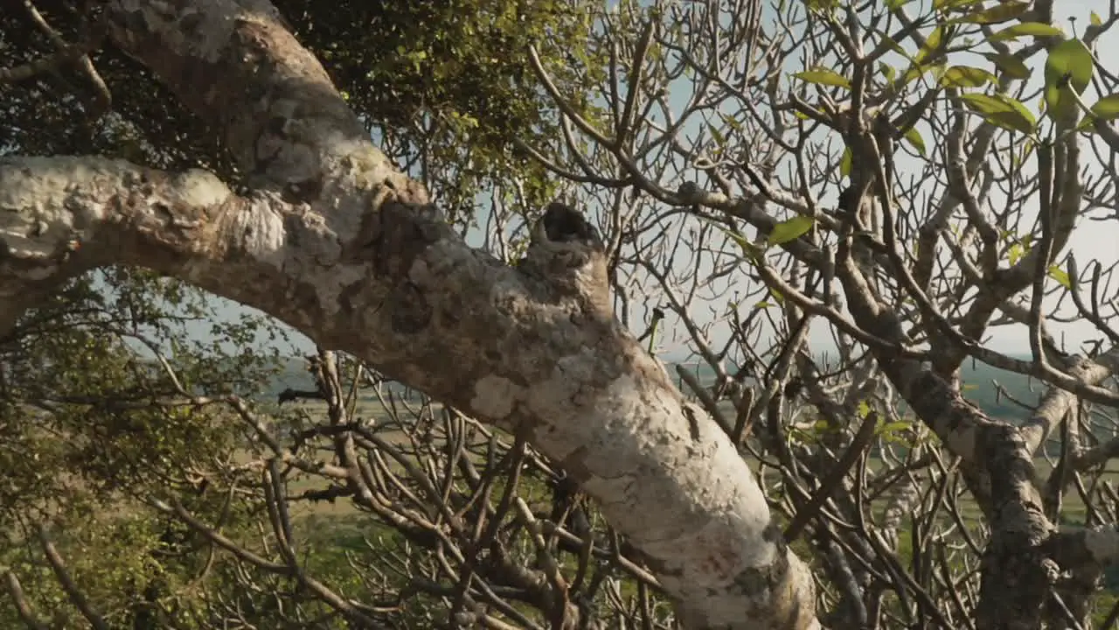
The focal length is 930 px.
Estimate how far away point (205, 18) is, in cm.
85.7
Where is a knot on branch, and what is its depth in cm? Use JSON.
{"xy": [570, 257], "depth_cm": 76.9}
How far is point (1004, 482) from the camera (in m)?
0.869
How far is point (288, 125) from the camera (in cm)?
79.9
